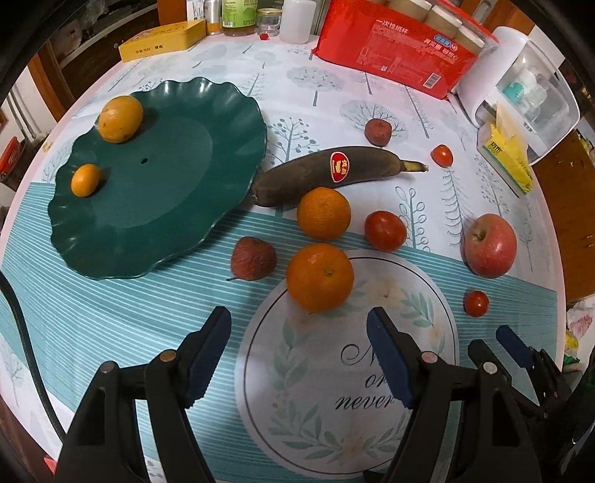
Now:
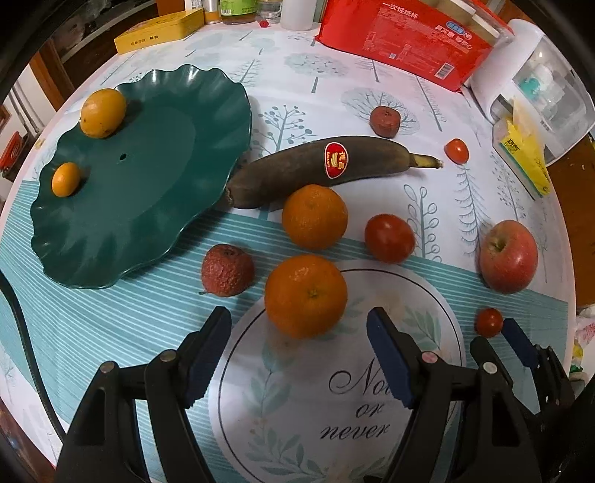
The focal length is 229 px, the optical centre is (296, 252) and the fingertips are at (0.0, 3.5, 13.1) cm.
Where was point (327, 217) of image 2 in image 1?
[335, 213]
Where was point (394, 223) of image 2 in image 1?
[388, 219]
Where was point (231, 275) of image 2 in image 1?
[260, 260]
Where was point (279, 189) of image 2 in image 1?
[296, 190]
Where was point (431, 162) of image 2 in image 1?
[418, 166]
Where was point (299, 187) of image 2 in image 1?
[311, 189]
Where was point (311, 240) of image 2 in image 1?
[321, 233]
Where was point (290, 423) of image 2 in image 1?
[308, 395]
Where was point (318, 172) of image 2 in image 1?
[326, 177]
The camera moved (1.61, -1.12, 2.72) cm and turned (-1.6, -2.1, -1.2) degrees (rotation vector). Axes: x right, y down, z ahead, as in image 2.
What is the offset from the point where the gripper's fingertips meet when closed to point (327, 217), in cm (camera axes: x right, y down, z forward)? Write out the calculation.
Same point in image 1: (335, 213)
Lens distortion: small
Without the rotation = (335, 213) rotated by (1.6, 2.1, 1.2) degrees = (345, 207)
Shift in x = 345 - 327 = 18 px
Pixels from centre = 345 - 296 = 49 px
Depth = (focal length · move right - pixels from centre · move ahead) / shift = (229 · 1.61 - 49 · 2.72) / 18 = (368.69 - 133.28) / 18 = 235.41 / 18 = 13.1 cm
Right of the camera = (x - centre x) · depth / focal length = (327 - 296) · 13.1 / 229 = 1.8 cm
Down from the camera = (y - centre y) · depth / focal length = (217 - 252) · 13.1 / 229 = -2.0 cm
Offset = (right, down, depth) - fingertips = (1.8, -2.0, 13.1) - (0.0, 3.5, 13.1) = (1.8, -5.5, 0.0) cm
Between the fingers? no
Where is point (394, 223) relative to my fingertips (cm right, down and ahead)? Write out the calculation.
Same point in image 1: (388, 219)
Lens distortion: too large to triangulate
Depth ≈ 13.7 cm
Right of the camera ≈ 6.3 cm
Down from the camera ≈ -1.8 cm
Offset = (right, down, depth) - fingertips = (6.3, -1.8, 13.7) - (0.0, 3.5, 13.1) = (6.3, -5.3, 0.6) cm
Between the fingers? no
